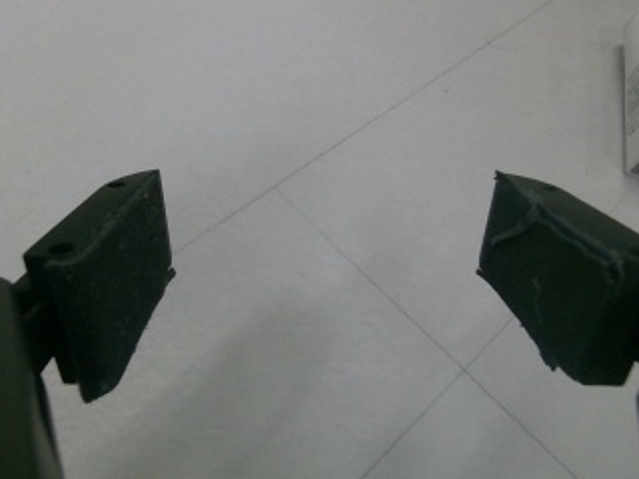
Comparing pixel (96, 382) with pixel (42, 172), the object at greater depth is pixel (42, 172).
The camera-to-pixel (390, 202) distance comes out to 6.6 inches.
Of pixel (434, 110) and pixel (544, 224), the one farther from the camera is pixel (434, 110).
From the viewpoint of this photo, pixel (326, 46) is 8.4 inches away.
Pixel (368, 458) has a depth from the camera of 4.8 inches.
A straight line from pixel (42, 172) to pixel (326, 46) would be 5.5 inches long.
